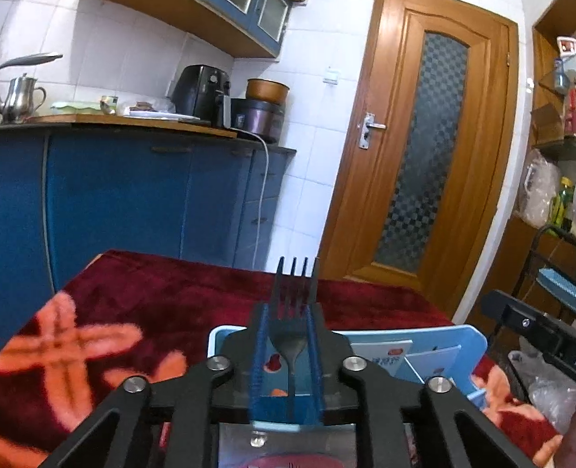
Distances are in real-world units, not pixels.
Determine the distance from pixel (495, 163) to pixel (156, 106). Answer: 166.9 centimetres
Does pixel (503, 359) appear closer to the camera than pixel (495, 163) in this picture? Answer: yes
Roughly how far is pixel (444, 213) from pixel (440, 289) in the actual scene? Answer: 40.6 centimetres
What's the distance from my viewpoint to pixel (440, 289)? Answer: 129.1 centimetres
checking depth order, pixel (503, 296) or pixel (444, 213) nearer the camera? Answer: pixel (503, 296)
